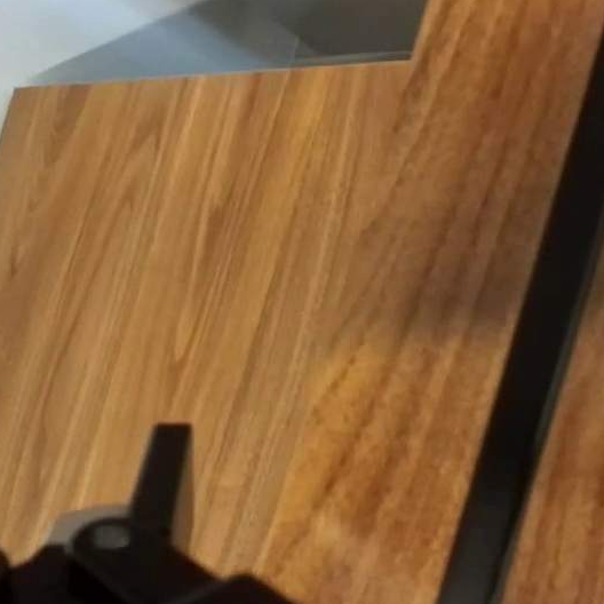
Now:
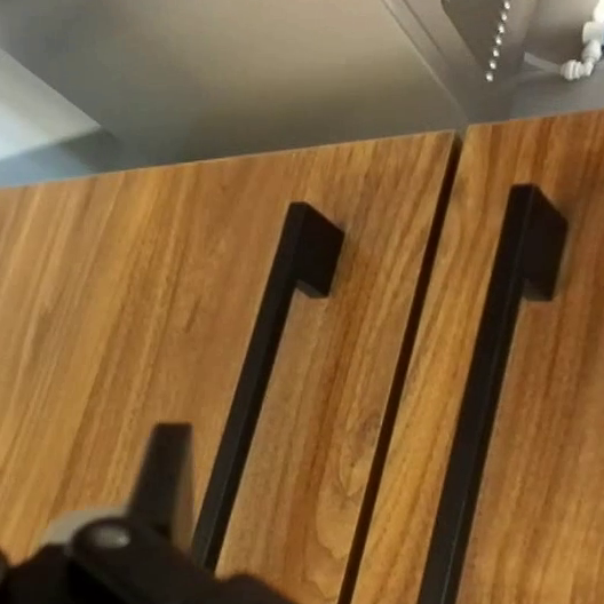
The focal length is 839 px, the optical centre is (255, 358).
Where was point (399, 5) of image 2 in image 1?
out of view
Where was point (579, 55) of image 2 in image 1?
out of view
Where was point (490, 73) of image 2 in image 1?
out of view
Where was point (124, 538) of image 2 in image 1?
on the gripper
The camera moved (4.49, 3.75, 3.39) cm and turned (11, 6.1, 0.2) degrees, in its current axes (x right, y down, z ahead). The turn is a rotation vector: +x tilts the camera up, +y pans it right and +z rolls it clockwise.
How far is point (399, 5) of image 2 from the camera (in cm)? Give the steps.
In image 1: out of view, so can't triangulate
Depth ≈ 57.8 cm
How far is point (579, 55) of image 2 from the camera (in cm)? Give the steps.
In image 1: out of view, so can't triangulate
Depth ≈ 78.6 cm
